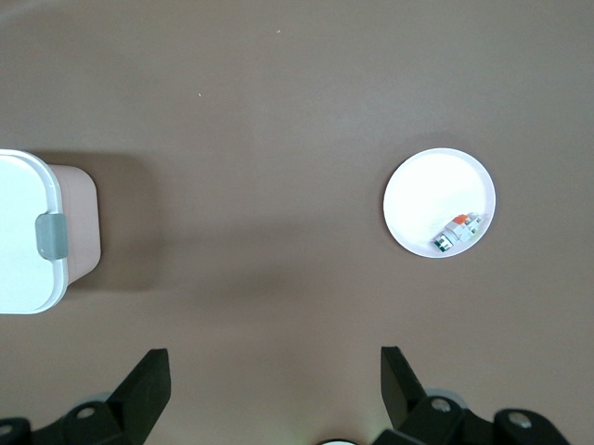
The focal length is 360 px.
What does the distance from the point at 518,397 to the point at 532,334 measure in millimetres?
127

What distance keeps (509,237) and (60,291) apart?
72.2 cm

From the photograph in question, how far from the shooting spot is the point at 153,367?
0.132 meters

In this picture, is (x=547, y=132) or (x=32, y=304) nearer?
(x=32, y=304)

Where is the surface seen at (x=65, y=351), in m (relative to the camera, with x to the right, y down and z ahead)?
(-0.462, 0.253, 0.703)

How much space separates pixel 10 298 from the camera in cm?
52.1

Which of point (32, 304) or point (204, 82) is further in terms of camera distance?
point (204, 82)

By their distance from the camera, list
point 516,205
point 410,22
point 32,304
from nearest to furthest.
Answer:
point 32,304 → point 410,22 → point 516,205

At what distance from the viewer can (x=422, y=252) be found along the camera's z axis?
616 millimetres

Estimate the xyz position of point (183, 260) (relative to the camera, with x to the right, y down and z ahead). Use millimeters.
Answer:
(-212, 66, 657)

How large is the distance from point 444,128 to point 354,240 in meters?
0.240

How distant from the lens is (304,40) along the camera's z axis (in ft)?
1.914

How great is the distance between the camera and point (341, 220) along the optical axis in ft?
2.063

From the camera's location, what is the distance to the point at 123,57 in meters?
0.605

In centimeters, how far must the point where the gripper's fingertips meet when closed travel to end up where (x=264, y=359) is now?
55.6

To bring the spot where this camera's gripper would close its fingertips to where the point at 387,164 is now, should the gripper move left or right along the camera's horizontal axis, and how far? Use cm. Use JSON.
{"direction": "right", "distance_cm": 16.0}

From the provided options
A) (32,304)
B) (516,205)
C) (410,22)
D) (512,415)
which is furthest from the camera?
(516,205)

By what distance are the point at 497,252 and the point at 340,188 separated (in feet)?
0.970

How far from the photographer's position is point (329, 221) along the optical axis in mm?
630

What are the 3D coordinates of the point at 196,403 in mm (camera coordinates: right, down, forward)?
(-204, 356, 706)

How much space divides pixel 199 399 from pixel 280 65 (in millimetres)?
641

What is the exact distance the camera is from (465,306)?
0.641m

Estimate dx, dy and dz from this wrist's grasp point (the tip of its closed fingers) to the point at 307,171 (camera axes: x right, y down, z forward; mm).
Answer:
(25, -151, 454)

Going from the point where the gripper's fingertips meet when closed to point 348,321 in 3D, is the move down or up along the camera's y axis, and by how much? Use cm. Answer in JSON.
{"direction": "down", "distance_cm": 11.9}

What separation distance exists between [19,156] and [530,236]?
80.1 centimetres

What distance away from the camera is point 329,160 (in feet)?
2.012
